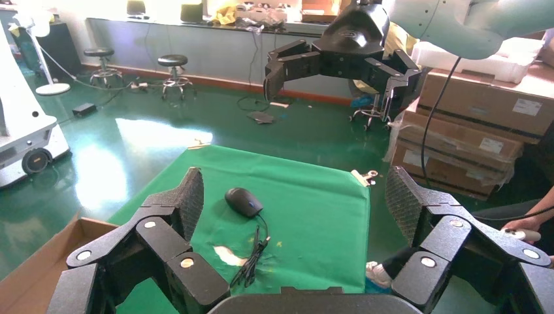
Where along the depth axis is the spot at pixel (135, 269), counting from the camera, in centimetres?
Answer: 10.0cm
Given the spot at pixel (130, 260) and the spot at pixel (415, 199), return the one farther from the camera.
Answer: the spot at pixel (415, 199)
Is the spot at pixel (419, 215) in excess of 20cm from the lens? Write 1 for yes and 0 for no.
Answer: 0
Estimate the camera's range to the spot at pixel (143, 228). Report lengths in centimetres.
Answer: 10.0cm
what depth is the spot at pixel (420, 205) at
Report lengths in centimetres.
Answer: 11.9cm
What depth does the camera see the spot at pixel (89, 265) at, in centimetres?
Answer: 8.5cm
